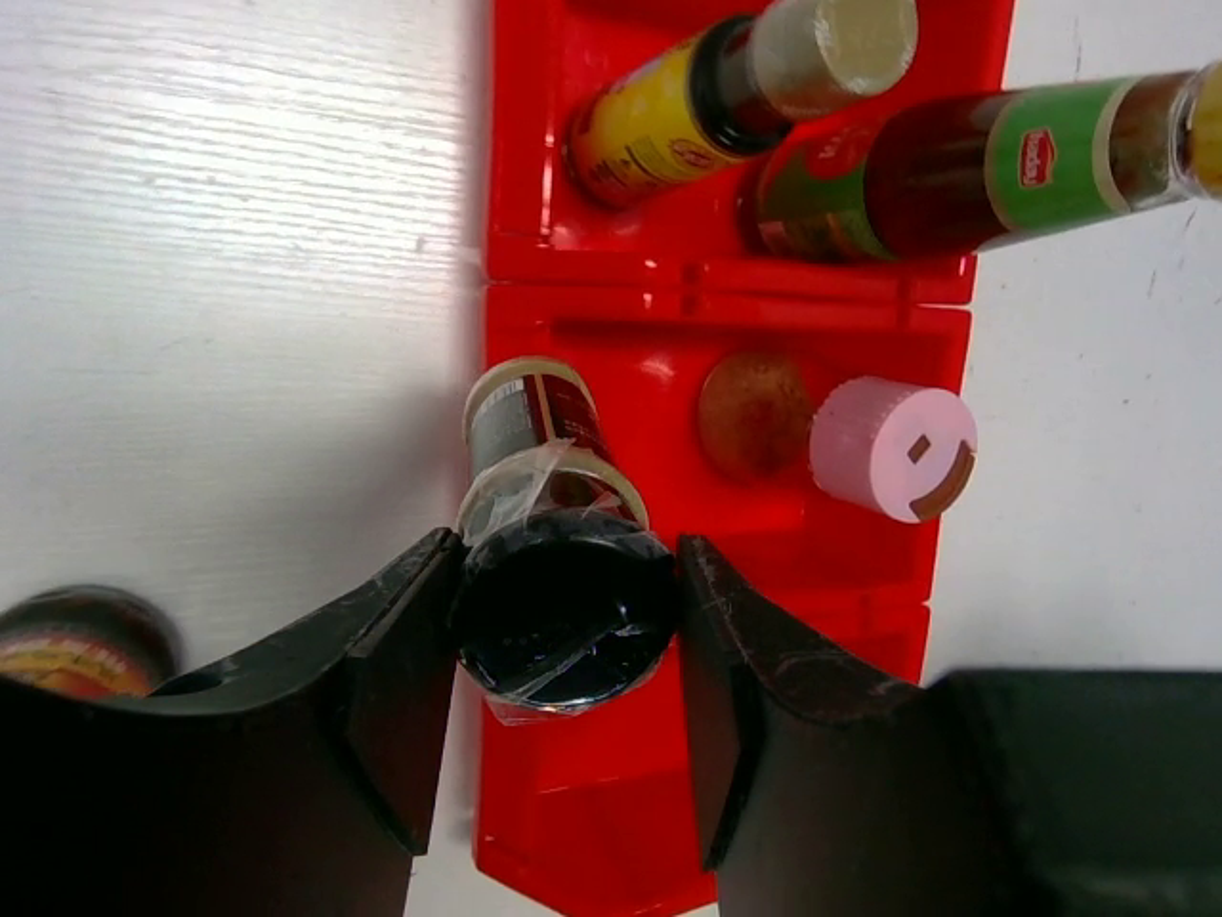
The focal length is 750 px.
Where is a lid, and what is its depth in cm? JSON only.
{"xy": [825, 56], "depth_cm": 16.2}
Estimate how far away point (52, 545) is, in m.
0.260
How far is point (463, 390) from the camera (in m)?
0.301
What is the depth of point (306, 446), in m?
0.284
